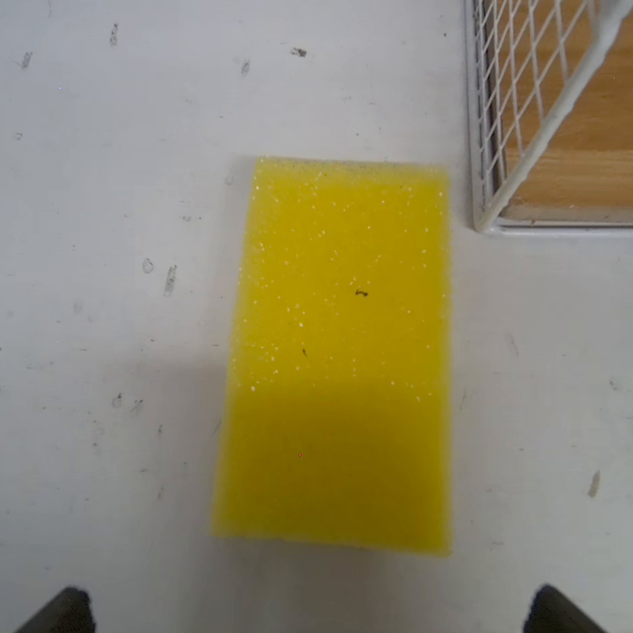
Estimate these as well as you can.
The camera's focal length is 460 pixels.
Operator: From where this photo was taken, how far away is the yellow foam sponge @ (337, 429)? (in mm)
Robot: 137
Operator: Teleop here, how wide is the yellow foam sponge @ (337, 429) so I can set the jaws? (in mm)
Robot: 68
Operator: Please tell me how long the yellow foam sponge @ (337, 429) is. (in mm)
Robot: 116
